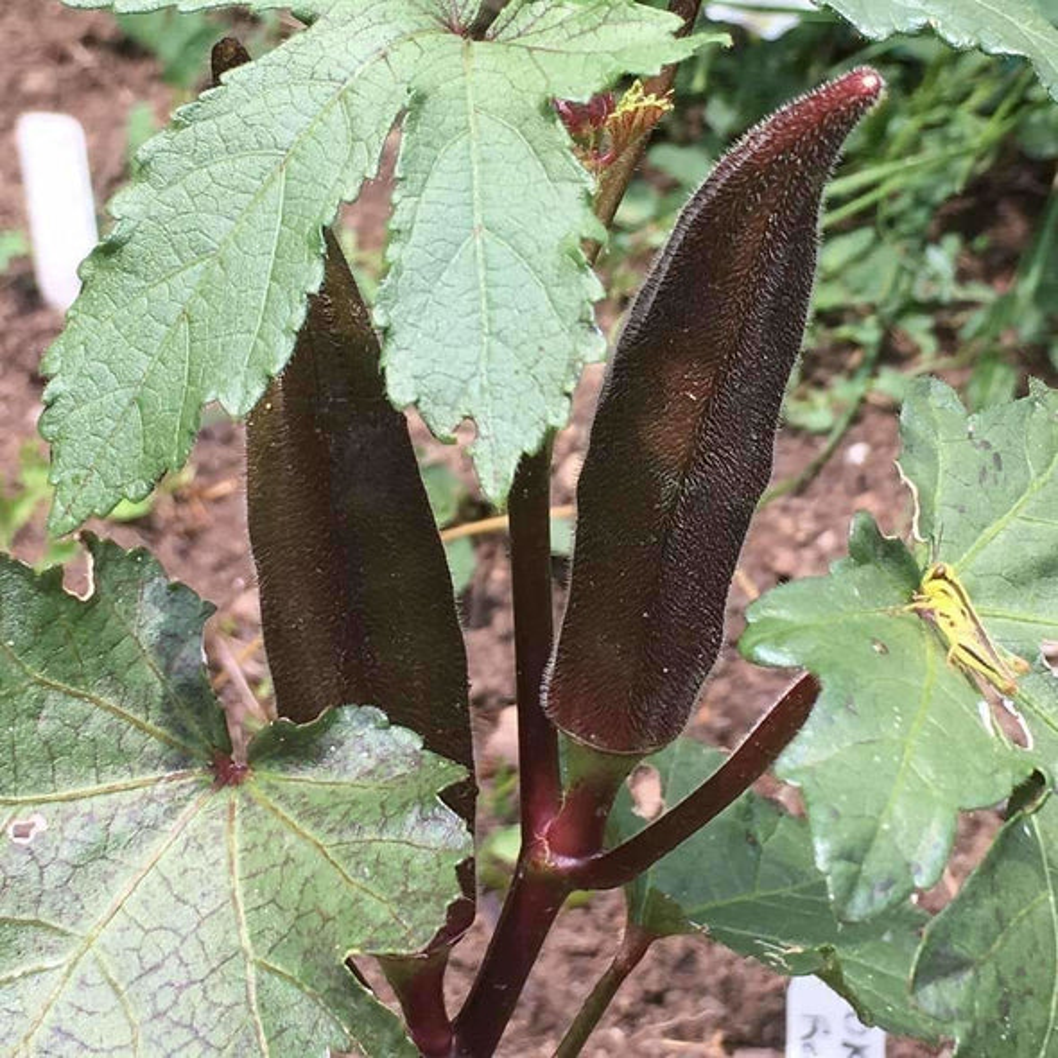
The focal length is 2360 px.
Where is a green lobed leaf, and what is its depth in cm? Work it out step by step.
Location: (877, 727)
Opposite edges: (859, 515), (913, 888)
Apparent span = √((913 - 859)² + (888 - 515)²) = 377 px
Actual span ≈ 5.2 cm
Distance from the camera = focal length · actual span / apparent span = 2360 · 5.2 / 377 = 32.6 cm
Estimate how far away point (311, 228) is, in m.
0.329
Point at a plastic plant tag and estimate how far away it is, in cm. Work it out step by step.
Location: (56, 201)
Opposite edges: (49, 113), (65, 311)
Apparent span = √((65 - 49)² + (311 - 113)²) = 199 px
Actual span ≈ 5.4 cm
Distance from the camera = focal length · actual span / apparent span = 2360 · 5.4 / 199 = 64.0 cm
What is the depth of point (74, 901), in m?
0.358
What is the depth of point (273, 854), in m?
0.356
